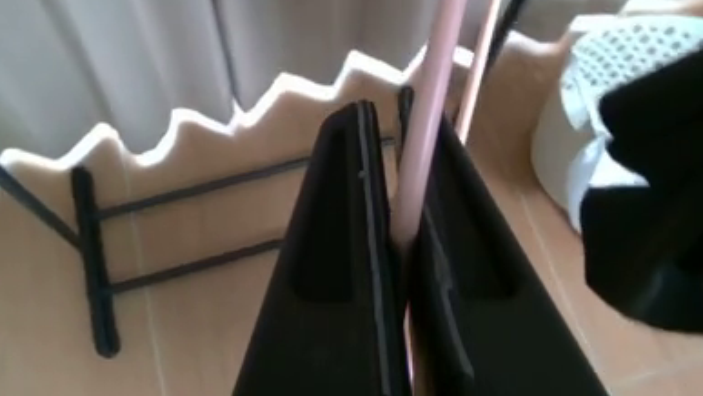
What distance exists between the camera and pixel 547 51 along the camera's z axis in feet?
4.794

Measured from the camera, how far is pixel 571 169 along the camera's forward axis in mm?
1077

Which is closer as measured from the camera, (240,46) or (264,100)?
(240,46)

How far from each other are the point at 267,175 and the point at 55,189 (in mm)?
467

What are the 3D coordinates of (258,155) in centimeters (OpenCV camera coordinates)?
(-21.0, -9.8, 132.8)

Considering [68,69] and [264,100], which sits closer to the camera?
[68,69]

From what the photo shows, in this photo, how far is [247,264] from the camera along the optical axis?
1253 mm

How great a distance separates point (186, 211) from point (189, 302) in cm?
19.6

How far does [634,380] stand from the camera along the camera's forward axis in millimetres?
1191

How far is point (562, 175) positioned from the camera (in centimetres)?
117.4

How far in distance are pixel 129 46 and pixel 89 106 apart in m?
0.216

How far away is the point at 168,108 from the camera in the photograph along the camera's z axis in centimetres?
121.4

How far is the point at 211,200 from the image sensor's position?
1.295 m

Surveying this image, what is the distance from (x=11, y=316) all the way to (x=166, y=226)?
0.344 m

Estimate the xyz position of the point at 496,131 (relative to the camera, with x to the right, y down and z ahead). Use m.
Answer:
(0.336, -0.156, 1.378)

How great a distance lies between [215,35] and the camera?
101.3 cm

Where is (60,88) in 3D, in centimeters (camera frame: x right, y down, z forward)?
(-52.8, -19.9, 104.4)

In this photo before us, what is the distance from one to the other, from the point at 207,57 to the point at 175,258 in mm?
439

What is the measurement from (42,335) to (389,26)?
91.7 centimetres

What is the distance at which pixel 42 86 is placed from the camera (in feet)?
3.372
